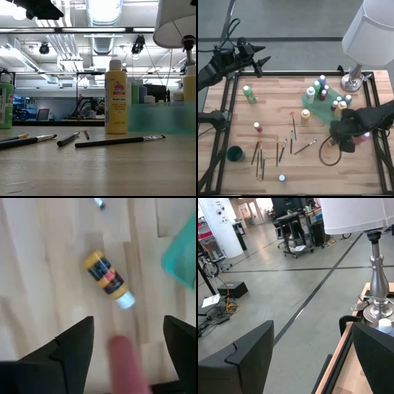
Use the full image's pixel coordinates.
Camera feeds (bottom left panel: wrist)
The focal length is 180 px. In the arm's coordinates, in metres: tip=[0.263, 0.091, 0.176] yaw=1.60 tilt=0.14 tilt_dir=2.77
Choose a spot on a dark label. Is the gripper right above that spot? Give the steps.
Dark label: pixel (100, 268)
Where the gripper would land: (117, 282)
Offset right in the picture ≈ -0.025 m
Offset up in the picture ≈ 0.020 m
Picture right, in the arm's axes = (cos(yaw), sin(yaw)) = (cos(1.60), sin(1.60)) = (-0.029, 1.000)
Picture up, in the arm's axes = (-sin(yaw), cos(yaw)) = (-1.000, -0.029)
Move = offset right · picture right + offset up · picture up = -0.025 · (-0.029, 1.000) + 0.020 · (-1.000, -0.029) = (-0.019, -0.026) m
Goal = tip + move = (0.263, 0.091) + (-0.019, -0.026) = (0.244, 0.065) m
Distance to move = √((-0.019)² + (-0.026)²) = 0.032 m
Lined up (within 0.02 m)? 0.032 ≥ 0.02, so no
